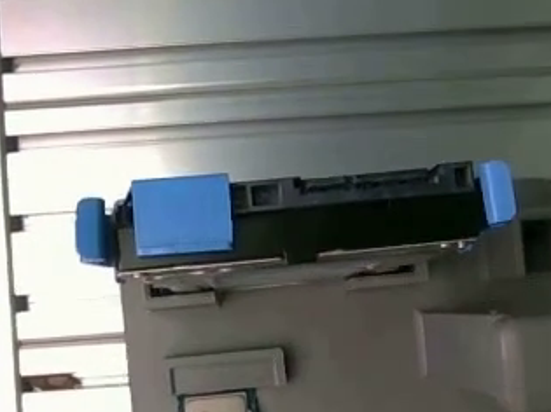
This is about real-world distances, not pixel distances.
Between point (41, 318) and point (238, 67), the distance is 16 centimetres.
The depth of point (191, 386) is 32 centimetres.
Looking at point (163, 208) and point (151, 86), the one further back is point (151, 86).
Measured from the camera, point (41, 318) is 34 centimetres away.
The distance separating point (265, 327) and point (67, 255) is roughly 10 centimetres.
